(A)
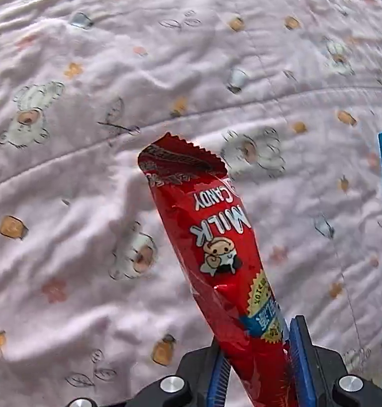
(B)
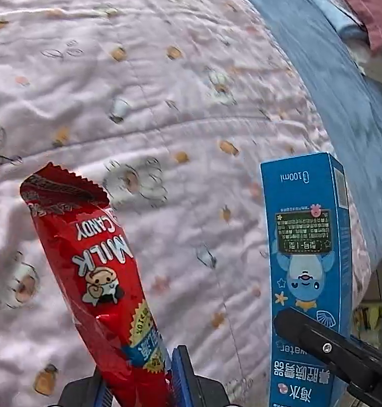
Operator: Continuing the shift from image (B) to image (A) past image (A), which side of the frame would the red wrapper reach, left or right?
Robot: right
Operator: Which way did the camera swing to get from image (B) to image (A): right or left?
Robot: left
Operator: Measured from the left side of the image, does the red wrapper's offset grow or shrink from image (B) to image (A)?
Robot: grow
